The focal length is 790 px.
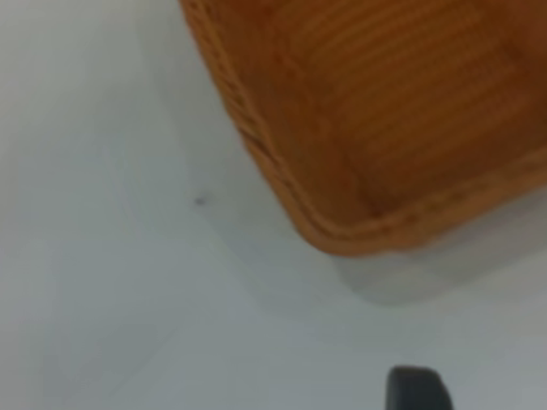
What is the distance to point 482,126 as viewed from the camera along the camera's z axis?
47.6cm

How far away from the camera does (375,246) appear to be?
36.3cm

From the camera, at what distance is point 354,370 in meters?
0.452

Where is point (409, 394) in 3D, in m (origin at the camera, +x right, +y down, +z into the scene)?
(0.019, 0.027, 0.113)

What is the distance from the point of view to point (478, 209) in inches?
14.22

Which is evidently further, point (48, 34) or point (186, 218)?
point (48, 34)

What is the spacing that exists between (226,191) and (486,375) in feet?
0.662

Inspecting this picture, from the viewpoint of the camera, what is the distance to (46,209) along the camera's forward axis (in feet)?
1.863

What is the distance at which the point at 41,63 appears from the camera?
62.7 cm

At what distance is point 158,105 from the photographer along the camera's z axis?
572mm

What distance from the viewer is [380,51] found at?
517 mm

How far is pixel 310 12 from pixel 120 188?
7.00 inches

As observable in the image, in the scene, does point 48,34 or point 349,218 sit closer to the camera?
point 349,218

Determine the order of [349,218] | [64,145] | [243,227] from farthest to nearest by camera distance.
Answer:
[64,145]
[243,227]
[349,218]

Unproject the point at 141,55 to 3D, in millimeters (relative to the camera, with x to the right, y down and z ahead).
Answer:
(-98, -112, 596)

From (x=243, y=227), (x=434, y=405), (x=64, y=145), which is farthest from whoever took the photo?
(x=64, y=145)

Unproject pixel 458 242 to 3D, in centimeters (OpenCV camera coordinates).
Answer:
(10.7, 2.2, 46.2)

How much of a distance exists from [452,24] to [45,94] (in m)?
0.308

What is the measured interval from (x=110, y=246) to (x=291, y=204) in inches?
7.23

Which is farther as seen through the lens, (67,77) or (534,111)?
(67,77)

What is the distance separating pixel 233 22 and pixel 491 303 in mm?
231

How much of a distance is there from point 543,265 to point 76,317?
0.965ft

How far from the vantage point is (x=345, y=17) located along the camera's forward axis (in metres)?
0.535
